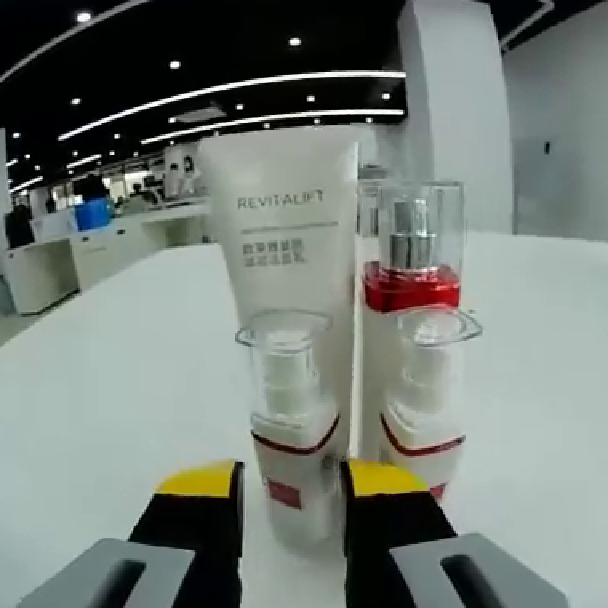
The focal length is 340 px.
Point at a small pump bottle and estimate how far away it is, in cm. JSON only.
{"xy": [295, 416], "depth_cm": 10.7}
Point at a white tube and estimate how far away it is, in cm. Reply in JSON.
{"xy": [280, 184], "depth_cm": 11.3}
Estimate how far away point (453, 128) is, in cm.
204.7
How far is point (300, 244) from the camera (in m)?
0.118
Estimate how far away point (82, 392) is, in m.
0.288
